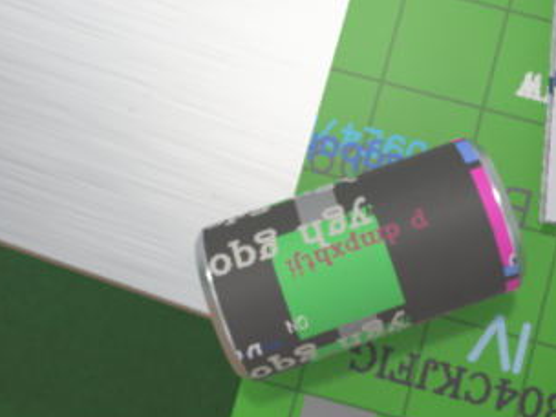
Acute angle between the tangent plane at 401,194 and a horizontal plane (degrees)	31
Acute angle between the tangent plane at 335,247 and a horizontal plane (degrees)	10
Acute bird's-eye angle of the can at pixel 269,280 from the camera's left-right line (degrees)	19
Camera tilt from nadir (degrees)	7
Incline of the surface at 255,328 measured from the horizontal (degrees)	23
